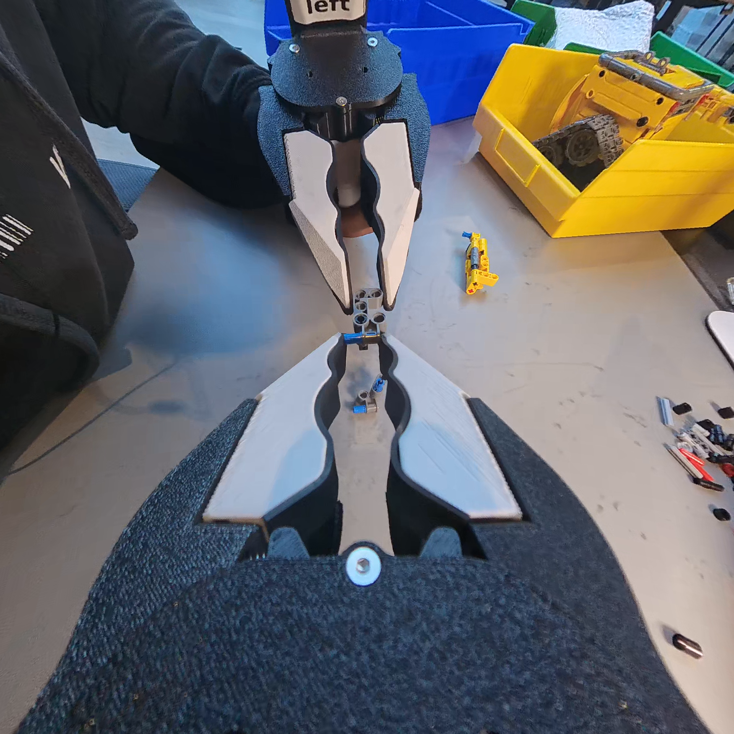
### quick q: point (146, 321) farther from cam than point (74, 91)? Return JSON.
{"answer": false}

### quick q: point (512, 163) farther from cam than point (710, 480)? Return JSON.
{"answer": true}

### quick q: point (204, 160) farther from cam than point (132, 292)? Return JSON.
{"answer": true}

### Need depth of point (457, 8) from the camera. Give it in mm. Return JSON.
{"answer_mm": 468}

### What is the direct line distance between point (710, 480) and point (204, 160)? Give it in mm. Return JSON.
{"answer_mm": 472}

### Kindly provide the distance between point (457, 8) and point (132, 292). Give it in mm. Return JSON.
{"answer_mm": 628}

